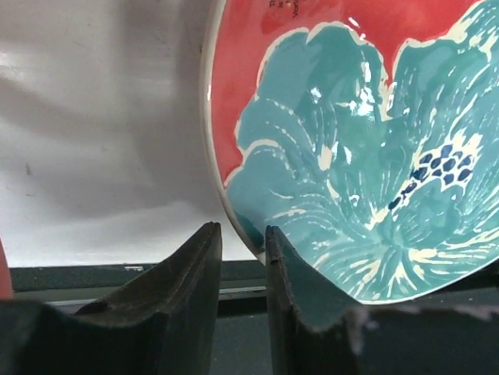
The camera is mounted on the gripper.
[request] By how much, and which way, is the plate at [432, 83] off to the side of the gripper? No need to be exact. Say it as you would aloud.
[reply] Right: eight centimetres.
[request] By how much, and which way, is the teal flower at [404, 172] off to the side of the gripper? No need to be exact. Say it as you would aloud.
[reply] Right: seven centimetres.
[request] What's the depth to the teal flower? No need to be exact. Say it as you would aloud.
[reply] Eighteen centimetres.
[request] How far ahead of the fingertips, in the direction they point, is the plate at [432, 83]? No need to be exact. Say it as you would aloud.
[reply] Five centimetres.
